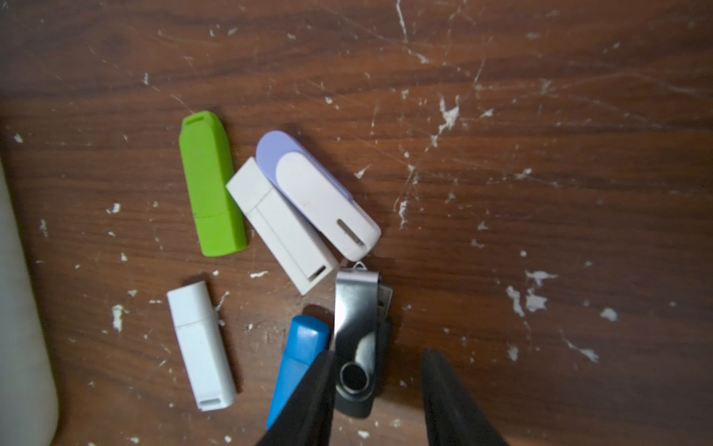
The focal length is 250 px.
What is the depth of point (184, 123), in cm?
11.4
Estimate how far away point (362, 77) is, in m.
0.103
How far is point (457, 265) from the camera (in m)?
0.099
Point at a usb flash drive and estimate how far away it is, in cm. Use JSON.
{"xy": [295, 172], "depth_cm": 10.1}
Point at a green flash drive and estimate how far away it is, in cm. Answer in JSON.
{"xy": [209, 169], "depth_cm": 11.1}
